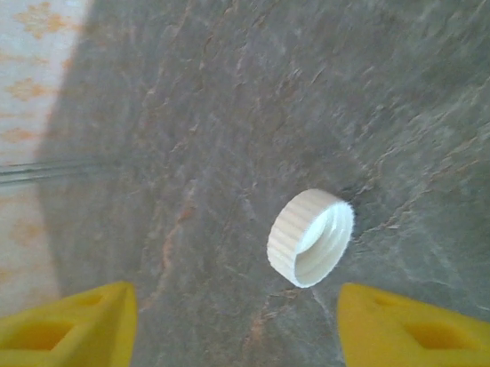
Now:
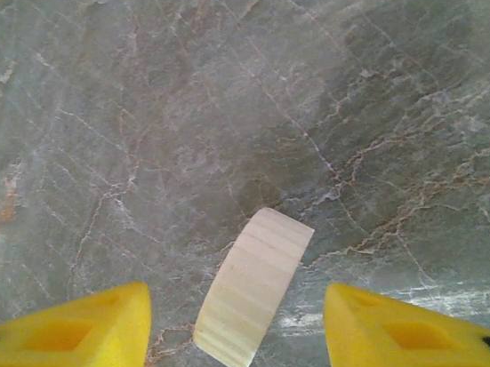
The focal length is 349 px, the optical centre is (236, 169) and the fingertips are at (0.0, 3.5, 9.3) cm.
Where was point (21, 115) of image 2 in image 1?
[200, 149]
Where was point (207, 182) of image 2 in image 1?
[296, 183]
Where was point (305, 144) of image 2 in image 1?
[349, 154]
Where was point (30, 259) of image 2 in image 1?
[195, 244]
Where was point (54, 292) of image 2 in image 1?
[206, 268]
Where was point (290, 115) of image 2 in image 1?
[340, 137]
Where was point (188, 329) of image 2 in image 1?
[283, 295]
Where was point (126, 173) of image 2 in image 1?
[251, 181]
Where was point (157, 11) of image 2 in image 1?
[270, 84]
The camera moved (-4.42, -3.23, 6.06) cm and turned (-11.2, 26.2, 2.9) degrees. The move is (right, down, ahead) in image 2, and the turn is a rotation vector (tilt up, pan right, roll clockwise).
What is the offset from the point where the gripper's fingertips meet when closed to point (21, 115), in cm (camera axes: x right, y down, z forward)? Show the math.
Same point in image 1: (200, 149)
Lens distortion: small
With the camera's turn undone = (200, 149) rotated by (11.2, -26.2, -2.9) degrees = (9, 75)
Shift in y = 75 − 115 = -40 px
Pixels from centre = 75 − 169 = -94 px
Depth = (focal length × move down − pixels from centre × move ahead) ÷ shift = (349 × (-3.23) − (-94) × 6.06) ÷ (-40) = (-1127.27 − (-569.64)) ÷ (-40) = -557.63 ÷ (-40) = 13.9 cm
Right of the camera = (x − centre x) × depth ÷ focal length = (21 − 236) × 13.9 ÷ 349 = -8.6 cm
Down from the camera = (y − centre y) × depth ÷ focal length = (115 − 169) × 13.9 ÷ 349 = -2.2 cm
From the fingertips = (right, down, depth) − fingertips = (-8.6, -2.2, 13.9) − (0.0, 3.5, 9.3) = (-8.6, -5.7, 4.6) cm
Between the fingers? no
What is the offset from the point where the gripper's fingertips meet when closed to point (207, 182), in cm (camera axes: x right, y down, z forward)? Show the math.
Same point in image 1: (296, 183)
Lens distortion: small
With the camera's turn undone = (296, 183) rotated by (11.2, -26.2, -2.9) degrees = (131, 114)
Shift in x = 131 − 207 = -76 px
Pixels from centre = 131 − 236 = -105 px
Depth = (focal length × move right − pixels from centre × move ahead) ÷ shift = (349 × (-4.42) − (-105) × 6.06) ÷ (-76) = (-1542.58 − (-636.3)) ÷ (-76) = -906.28 ÷ (-76) = 11.9 cm
Right of the camera = (x − centre x) × depth ÷ focal length = (207 − 236) × 11.9 ÷ 349 = -1.0 cm
Down from the camera = (y − centre y) × depth ÷ focal length = (182 − 169) × 11.9 ÷ 349 = 0.4 cm
From the fingertips = (right, down, depth) − fingertips = (-1.0, 0.4, 11.9) − (0.0, 3.5, 9.3) = (-1.0, -3.1, 2.6) cm
Between the fingers? no
